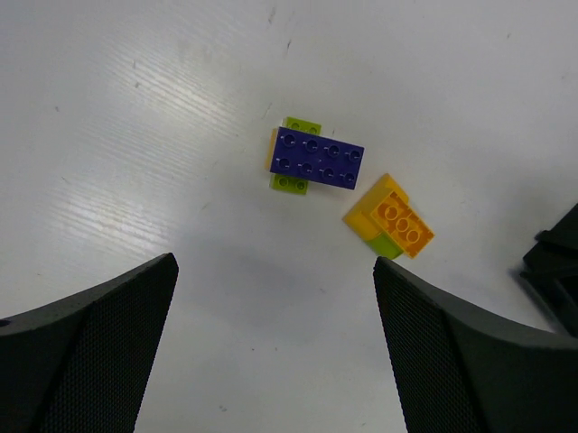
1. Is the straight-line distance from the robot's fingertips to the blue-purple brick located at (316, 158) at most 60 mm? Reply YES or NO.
NO
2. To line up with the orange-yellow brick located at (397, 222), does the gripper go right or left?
right
